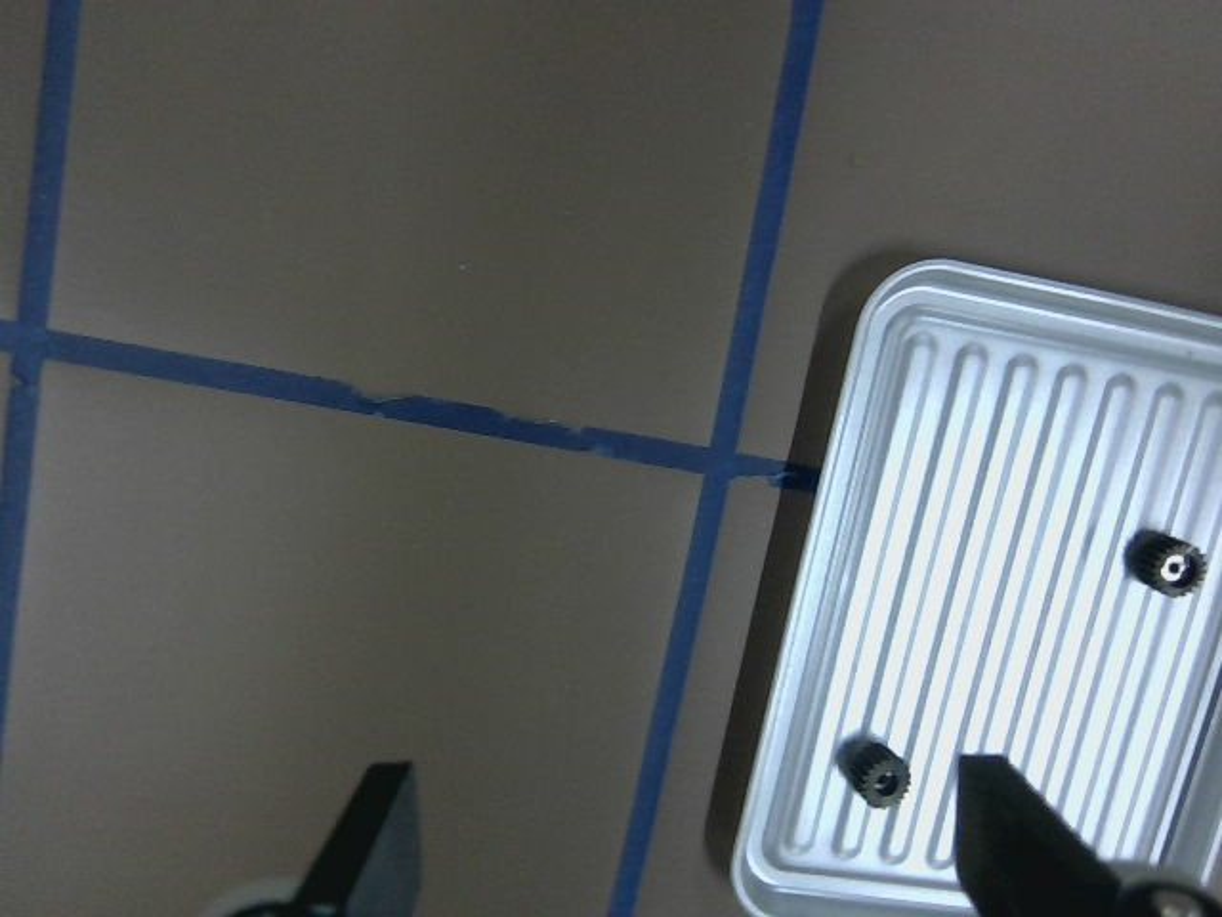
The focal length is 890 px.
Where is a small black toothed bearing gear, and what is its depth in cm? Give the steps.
Position in the image: (1165, 562)
Edges: (1153, 586), (1177, 539)
Size in the image = √((1177 - 1153)² + (586 - 539)²) = 53 px
True size ≈ 2.0 cm
Distance = focal length × true size / size in the image = 890 × 2.0 / 53 = 33.6 cm
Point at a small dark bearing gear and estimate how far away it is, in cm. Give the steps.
Position in the image: (881, 778)
Edges: (853, 789), (891, 751)
Size in the image = √((891 - 853)² + (789 - 751)²) = 54 px
True size ≈ 2.1 cm
Distance = focal length × true size / size in the image = 890 × 2.1 / 54 = 34.6 cm
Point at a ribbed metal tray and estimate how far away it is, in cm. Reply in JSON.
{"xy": [1028, 421], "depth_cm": 33.2}
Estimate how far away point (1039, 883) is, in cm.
11.6
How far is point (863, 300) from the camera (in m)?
0.320
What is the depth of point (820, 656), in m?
0.340
